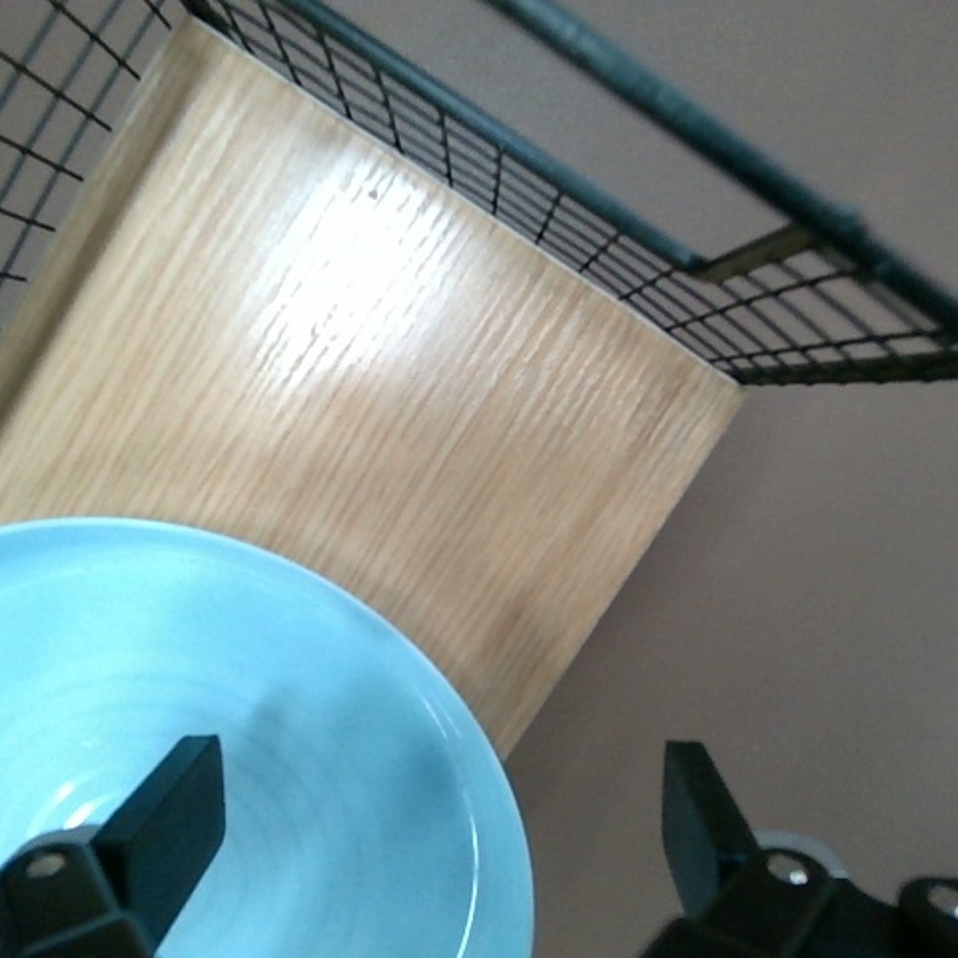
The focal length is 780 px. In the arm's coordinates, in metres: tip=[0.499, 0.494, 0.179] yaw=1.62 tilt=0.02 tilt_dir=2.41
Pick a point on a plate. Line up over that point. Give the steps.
Plate: pixel (42, 657)
Spot straight below the gripper: (453, 734)
Error right in the image ≈ -0.093 m
Error up in the image ≈ 0.020 m
Image right, in the arm's axes = (cos(yaw), sin(yaw)) = (cos(1.62), sin(1.62)) = (-0.049, 0.999)
Image up, in the arm's axes = (-sin(yaw), cos(yaw)) = (-0.999, -0.049)
Move = error right * image right + error up * image up = -0.093 * (-0.049, 0.999) + 0.020 * (-0.999, -0.049) = (-0.015, -0.094) m
Goal = tip + move = (0.499, 0.494) + (-0.015, -0.094) = (0.484, 0.400) m
Distance to move = sqrt((-0.015)^2 + (-0.094)^2) = 0.095 m
Lined up before moving (within 0.02 m)? 0.095 >= 0.02, so no
